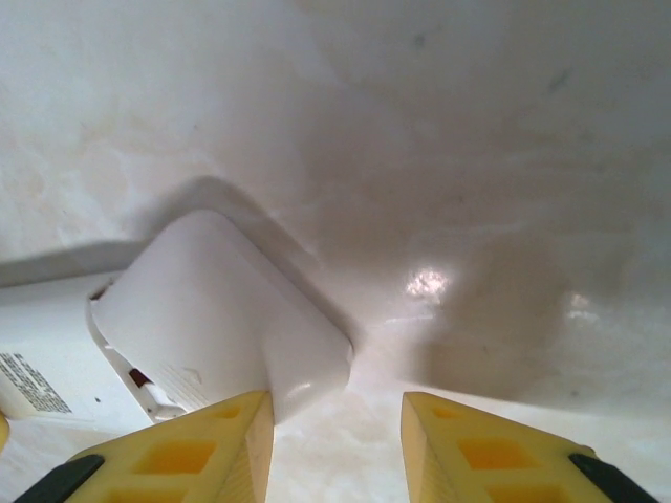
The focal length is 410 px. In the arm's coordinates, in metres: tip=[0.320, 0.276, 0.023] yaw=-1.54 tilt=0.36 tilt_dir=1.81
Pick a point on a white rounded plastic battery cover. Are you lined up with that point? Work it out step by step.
White rounded plastic battery cover: at (201, 313)
Spot straight below the gripper: (346, 393)
Offset right in the image: about -0.031 m
Offset up in the image: about 0.022 m
Image right, in the arm's axes = (cos(yaw), sin(yaw)) = (cos(-1.54), sin(-1.54)) = (0.031, -1.000)
Image up, in the arm's axes = (-sin(yaw), cos(yaw)) = (1.000, 0.031)
Move = offset right * image right + offset up * image up = -0.031 * (0.031, -1.000) + 0.022 * (1.000, 0.031) = (0.021, 0.032) m
Target = tip + move = (0.320, 0.276) + (0.021, 0.032) = (0.341, 0.308) m
Length of the move = sqrt(0.021^2 + 0.032^2) = 0.038 m
Lined up (within 0.02 m)? 0.038 >= 0.02, so no
